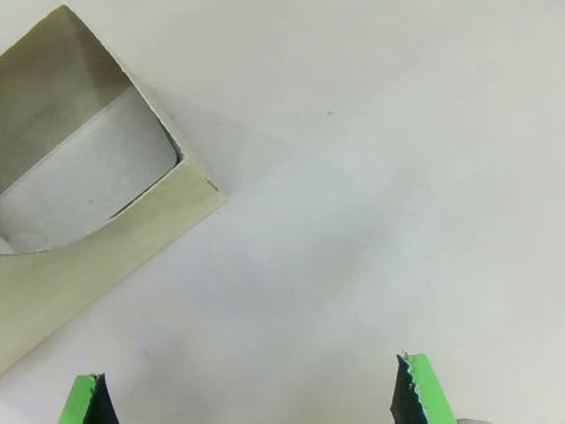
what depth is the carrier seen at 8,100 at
19.2 cm
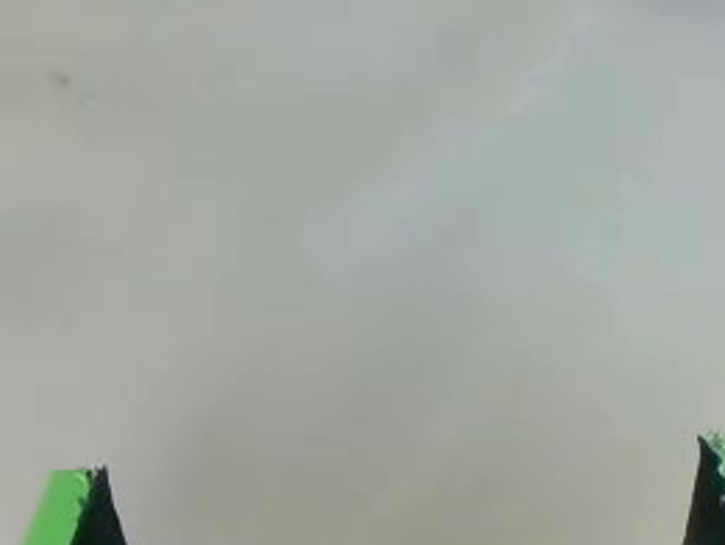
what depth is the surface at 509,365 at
33.8 cm
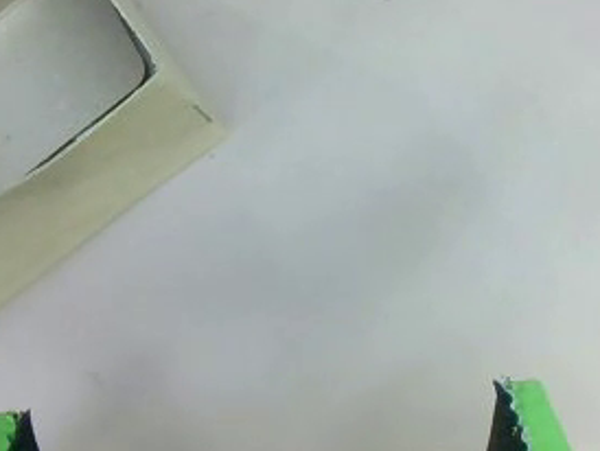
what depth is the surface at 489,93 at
24.1 cm
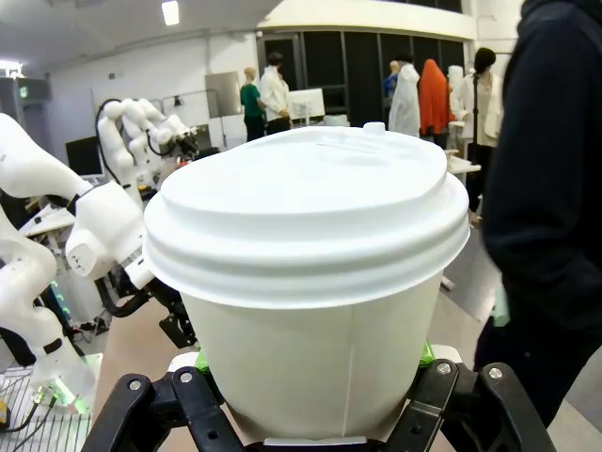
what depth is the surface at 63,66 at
448.3 cm
